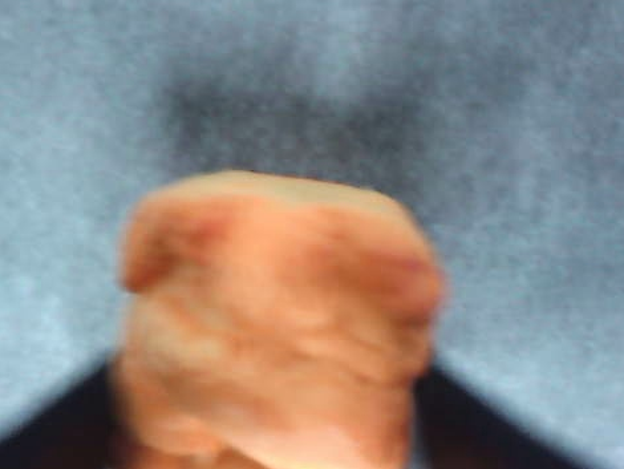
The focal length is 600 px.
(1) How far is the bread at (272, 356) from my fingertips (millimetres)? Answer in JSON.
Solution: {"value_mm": 43}
